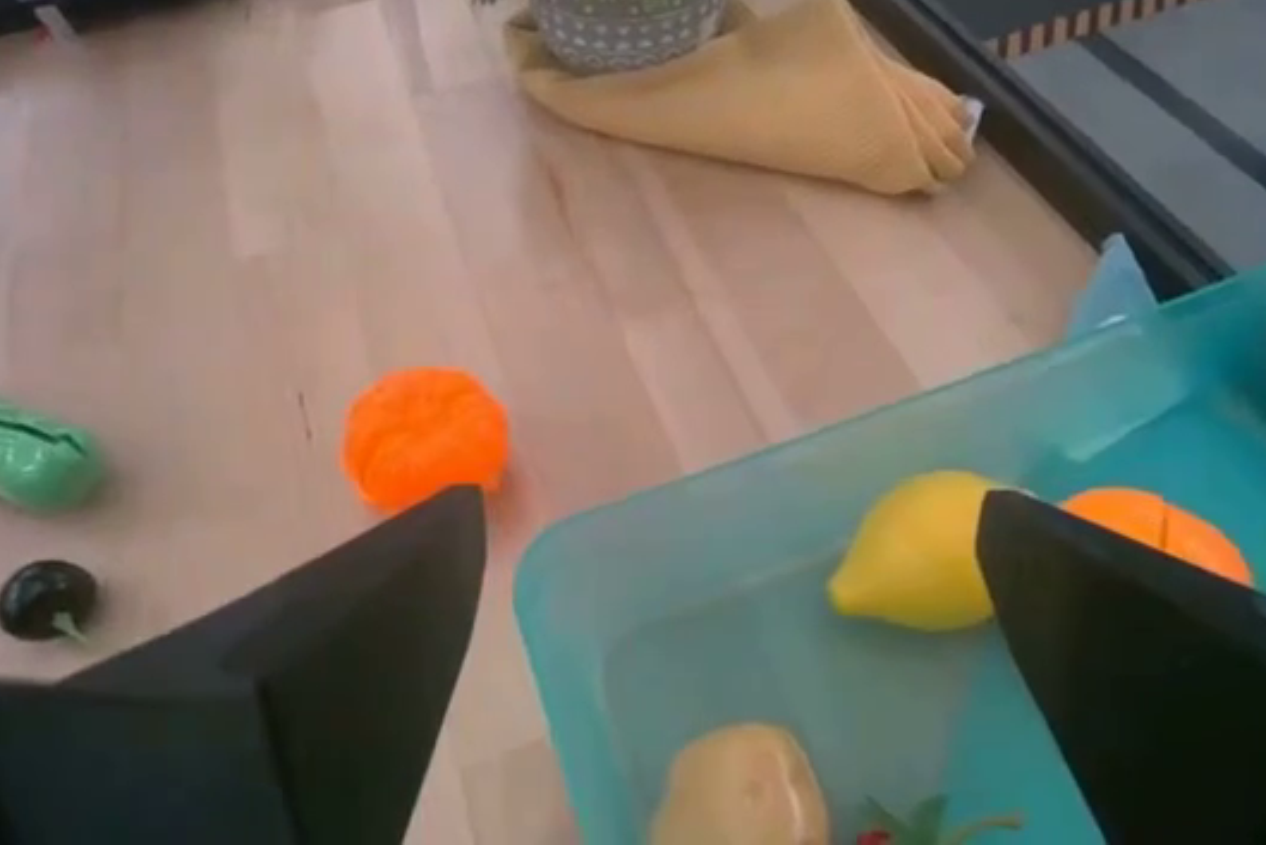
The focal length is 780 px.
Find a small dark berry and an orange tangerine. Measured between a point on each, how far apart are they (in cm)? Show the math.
Small dark berry: at (49, 597), depth ~ 23.6 cm
Orange tangerine: at (427, 434), depth ~ 24.1 cm
Difference in the image plane ~ 12.7 cm
Depth difference = 24.1 - 23.6 = 0.5 cm
Straight-line distance = sqrt(difference in the image plane**2 + depth difference**2) = sqrt(12.7**2 + 0.5**2) = 12.7 cm
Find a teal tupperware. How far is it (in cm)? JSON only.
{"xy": [618, 544], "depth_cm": 19.9}
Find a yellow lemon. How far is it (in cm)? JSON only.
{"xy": [924, 551], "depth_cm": 21.0}
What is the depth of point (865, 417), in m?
0.20
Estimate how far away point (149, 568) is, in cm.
25.9
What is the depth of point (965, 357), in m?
0.29
